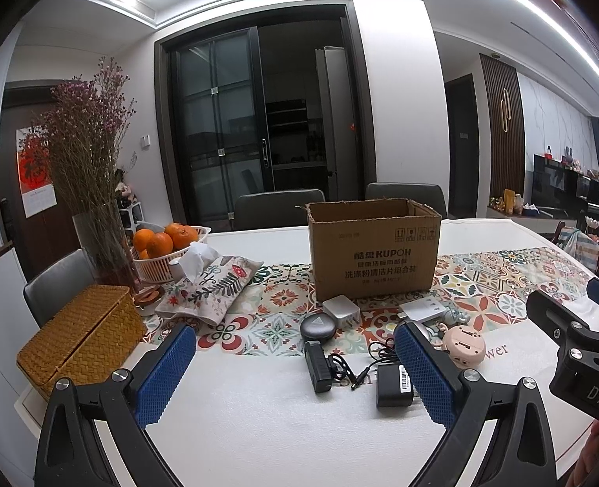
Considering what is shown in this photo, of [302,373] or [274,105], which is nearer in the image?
[302,373]

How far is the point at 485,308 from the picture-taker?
0.339 meters

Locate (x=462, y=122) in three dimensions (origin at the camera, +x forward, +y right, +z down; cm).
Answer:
(253.1, 230.1, -174.3)

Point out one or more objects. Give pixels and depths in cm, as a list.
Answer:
- table (259,421): 22.0 cm
- cardboard box (375,252): 38.6 cm

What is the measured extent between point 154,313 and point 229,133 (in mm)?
1540

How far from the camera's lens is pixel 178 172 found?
172.0 centimetres

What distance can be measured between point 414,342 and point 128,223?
2.059 m

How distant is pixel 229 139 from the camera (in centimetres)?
162.3

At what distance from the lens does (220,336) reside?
0.364 m

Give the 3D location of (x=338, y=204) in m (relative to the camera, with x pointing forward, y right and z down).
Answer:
(0.501, 0.081, -0.083)

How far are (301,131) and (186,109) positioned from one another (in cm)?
187.5

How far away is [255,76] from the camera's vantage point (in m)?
1.421

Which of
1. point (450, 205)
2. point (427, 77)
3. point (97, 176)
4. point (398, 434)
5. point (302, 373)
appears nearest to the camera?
point (398, 434)

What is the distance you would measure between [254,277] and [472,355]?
463mm

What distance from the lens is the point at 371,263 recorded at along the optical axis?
0.394 m

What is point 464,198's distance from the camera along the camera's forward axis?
2.899 meters

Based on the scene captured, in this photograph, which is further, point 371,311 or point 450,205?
point 450,205

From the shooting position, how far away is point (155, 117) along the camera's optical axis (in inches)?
57.08
